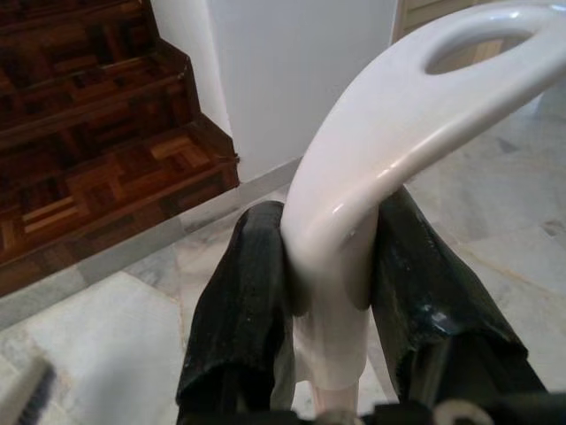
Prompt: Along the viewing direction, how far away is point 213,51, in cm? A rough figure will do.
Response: 79 centimetres

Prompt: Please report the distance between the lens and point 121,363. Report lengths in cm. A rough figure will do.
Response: 78 centimetres

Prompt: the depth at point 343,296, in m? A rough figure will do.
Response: 0.07 metres

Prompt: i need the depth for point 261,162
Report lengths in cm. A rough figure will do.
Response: 102 centimetres

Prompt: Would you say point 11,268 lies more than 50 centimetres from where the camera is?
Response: Yes

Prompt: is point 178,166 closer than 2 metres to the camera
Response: Yes

